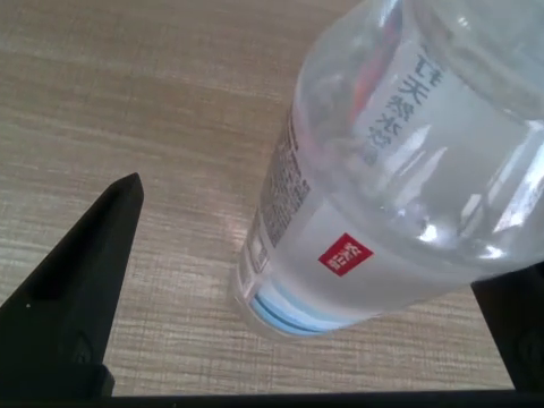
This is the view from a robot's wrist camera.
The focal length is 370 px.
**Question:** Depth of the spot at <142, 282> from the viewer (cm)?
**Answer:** About 19 centimetres

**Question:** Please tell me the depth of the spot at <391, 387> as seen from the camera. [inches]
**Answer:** About 8 inches

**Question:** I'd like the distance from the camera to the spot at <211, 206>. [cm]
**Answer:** About 22 centimetres

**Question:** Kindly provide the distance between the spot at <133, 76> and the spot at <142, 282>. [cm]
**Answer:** About 13 centimetres

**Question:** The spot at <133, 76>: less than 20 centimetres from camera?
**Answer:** Nope

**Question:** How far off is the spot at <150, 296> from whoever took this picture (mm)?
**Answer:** About 189 millimetres

